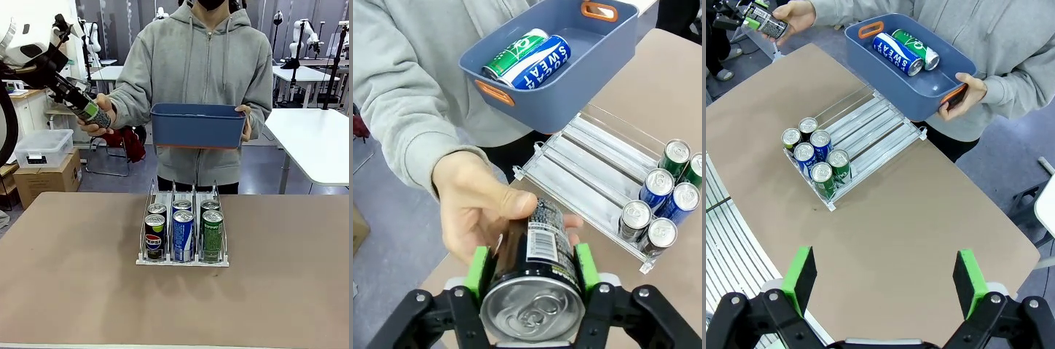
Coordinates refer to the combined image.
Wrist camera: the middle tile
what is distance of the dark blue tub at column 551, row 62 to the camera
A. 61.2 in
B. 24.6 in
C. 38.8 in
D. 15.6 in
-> D
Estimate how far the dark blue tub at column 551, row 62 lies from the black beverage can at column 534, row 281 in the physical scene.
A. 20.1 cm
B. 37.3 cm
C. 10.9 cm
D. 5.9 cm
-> B
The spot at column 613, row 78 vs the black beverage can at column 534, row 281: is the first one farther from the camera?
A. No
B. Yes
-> B
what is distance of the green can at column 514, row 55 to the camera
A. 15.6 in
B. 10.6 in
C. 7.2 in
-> A
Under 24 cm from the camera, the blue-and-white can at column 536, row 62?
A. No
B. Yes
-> A
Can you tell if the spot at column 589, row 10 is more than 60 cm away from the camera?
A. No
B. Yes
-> A
